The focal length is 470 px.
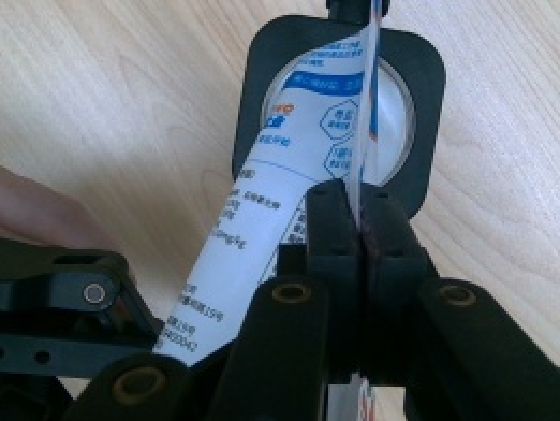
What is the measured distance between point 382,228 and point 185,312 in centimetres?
4.6

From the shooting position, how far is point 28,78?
25.8 centimetres

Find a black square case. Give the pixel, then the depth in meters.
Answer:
(256, 65), 0.169 meters

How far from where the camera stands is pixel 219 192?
0.841 ft

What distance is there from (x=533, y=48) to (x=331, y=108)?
179 mm

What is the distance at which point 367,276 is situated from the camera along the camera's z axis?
81mm

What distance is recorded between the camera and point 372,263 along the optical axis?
0.080 meters

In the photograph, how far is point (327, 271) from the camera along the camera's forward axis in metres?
0.080

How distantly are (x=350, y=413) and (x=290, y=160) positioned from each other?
0.061 meters

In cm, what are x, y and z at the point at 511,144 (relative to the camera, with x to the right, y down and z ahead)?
(12.6, -3.5, 24.4)

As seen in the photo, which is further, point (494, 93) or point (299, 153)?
point (494, 93)

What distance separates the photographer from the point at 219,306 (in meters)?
0.100

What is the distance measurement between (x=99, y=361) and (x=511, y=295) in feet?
0.717

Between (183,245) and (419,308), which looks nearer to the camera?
(419,308)

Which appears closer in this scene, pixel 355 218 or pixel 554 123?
pixel 355 218

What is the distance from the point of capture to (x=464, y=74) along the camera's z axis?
9.56 inches

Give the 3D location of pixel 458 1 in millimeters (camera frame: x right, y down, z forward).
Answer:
(95, -111, 240)

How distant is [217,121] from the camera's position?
0.831ft
